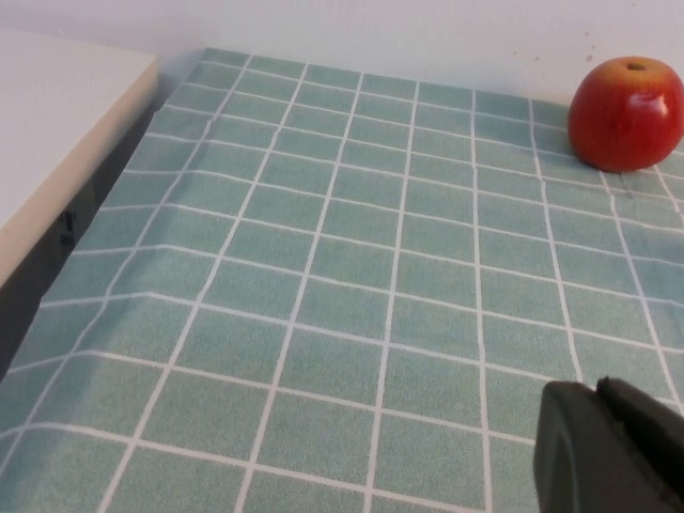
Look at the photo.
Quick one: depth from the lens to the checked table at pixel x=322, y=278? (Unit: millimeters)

380 millimeters

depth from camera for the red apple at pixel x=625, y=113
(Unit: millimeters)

485 millimeters

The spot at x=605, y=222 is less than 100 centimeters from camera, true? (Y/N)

Y

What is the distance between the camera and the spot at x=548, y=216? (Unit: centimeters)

46.3 centimeters

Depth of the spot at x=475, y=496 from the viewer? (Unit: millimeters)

284 millimeters

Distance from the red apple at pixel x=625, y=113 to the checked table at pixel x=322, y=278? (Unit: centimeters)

27.2 centimeters

